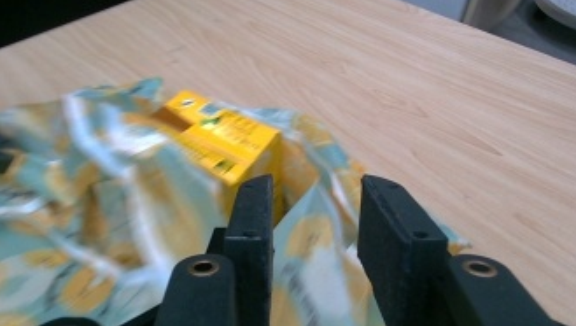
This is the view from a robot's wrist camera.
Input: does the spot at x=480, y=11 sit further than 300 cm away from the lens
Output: No
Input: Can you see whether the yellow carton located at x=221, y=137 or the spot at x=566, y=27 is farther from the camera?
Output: The spot at x=566, y=27
